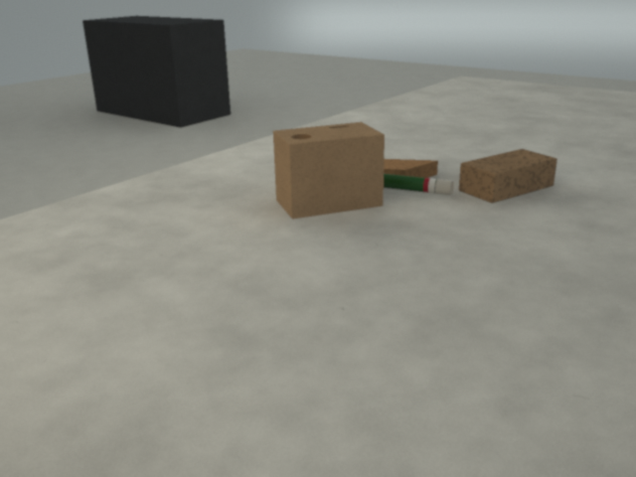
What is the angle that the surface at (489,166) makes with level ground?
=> 2 degrees
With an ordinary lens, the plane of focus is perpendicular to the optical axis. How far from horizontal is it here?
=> 66 degrees
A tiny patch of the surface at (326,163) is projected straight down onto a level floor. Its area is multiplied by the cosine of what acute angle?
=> 90 degrees
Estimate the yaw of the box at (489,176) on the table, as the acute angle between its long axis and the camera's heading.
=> 58 degrees
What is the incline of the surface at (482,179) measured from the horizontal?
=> 90 degrees
